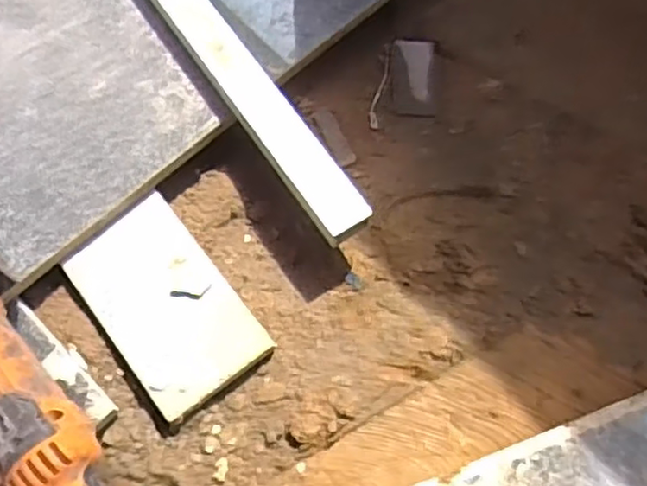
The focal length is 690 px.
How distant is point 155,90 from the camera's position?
617mm

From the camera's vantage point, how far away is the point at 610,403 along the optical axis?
0.554 meters

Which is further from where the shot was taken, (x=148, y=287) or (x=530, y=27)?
(x=530, y=27)

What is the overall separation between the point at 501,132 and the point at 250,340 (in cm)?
31.0

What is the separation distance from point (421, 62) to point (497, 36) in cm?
8.9

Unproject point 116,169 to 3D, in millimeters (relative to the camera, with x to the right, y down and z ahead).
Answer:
(-178, -63, 588)

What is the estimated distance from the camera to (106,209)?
57.9cm

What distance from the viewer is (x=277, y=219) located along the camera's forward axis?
610 millimetres

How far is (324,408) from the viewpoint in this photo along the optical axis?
1.806ft

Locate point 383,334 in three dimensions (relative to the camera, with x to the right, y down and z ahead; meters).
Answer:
(0.050, 0.076, 0.575)

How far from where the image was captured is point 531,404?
0.563 meters

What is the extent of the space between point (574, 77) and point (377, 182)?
230 mm

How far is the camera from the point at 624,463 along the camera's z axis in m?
0.530

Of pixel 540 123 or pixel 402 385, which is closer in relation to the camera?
pixel 402 385

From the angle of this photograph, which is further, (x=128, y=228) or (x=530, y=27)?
(x=530, y=27)

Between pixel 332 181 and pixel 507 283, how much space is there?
18.1 centimetres

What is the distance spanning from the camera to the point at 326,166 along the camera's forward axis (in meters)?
0.571

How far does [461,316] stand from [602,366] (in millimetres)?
125

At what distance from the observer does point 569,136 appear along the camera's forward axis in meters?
0.640

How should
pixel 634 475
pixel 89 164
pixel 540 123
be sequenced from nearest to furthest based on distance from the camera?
pixel 634 475
pixel 89 164
pixel 540 123

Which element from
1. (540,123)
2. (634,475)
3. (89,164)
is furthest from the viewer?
(540,123)

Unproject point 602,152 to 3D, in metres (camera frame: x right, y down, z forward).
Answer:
(0.248, -0.080, 0.608)

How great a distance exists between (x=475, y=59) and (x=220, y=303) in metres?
0.345
